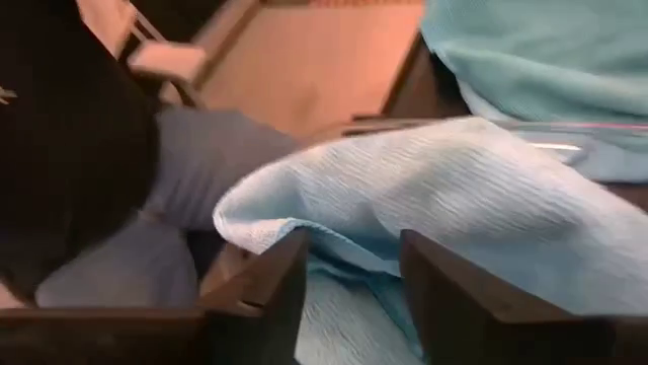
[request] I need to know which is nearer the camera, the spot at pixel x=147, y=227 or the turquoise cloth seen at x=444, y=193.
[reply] turquoise cloth seen at x=444, y=193
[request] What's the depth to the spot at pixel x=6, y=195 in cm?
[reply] 40.3
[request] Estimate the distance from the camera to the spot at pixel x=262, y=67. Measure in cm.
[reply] 175.4
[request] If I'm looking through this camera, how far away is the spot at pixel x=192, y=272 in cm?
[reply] 66.4
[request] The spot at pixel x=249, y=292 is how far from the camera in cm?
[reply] 6.3
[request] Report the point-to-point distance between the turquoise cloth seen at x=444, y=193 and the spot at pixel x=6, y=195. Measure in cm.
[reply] 52.2
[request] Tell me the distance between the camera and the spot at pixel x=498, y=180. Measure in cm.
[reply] 11.1
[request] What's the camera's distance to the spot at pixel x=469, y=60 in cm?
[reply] 23.8
